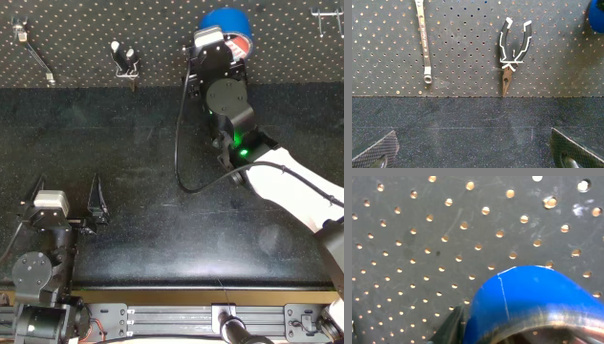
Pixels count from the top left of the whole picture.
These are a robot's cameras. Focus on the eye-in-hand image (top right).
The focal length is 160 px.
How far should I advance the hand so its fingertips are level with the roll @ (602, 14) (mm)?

253 mm.

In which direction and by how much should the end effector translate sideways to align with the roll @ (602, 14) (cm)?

About 22.6 cm to the right.

